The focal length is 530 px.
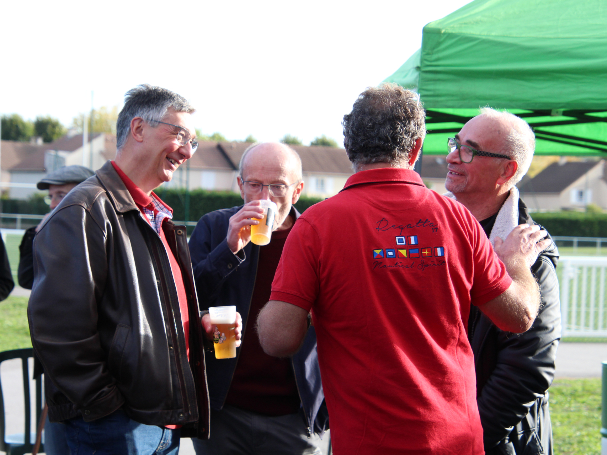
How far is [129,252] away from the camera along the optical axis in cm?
188

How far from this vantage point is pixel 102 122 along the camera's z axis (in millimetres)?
67698

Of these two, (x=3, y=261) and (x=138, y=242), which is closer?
(x=138, y=242)

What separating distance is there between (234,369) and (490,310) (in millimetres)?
1172

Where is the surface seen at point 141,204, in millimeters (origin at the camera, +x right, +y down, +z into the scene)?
(-647, -90, 2106)

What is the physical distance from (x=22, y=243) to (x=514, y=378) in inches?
145

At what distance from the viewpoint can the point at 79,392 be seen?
1.72 m

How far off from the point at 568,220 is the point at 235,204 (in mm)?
25471

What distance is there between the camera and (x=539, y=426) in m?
2.27

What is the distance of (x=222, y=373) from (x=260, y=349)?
0.20 metres

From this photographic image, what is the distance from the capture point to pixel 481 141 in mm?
2429

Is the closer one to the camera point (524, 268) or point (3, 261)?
point (524, 268)

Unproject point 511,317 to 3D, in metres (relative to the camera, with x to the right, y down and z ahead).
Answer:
(0.70, 0.30, 1.80)

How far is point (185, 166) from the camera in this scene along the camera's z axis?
18544mm

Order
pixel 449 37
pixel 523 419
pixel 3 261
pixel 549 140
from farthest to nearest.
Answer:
1. pixel 549 140
2. pixel 3 261
3. pixel 449 37
4. pixel 523 419

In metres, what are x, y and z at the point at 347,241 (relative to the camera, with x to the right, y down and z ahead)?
(0.13, 0.04, 1.62)

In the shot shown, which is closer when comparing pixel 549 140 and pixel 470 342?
pixel 470 342

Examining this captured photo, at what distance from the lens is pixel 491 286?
68.7 inches

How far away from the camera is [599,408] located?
5.38 meters

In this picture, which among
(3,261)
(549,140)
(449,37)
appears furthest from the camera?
(549,140)

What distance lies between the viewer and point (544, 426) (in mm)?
2333

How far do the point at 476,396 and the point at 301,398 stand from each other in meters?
0.77

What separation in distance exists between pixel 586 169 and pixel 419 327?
74.6m
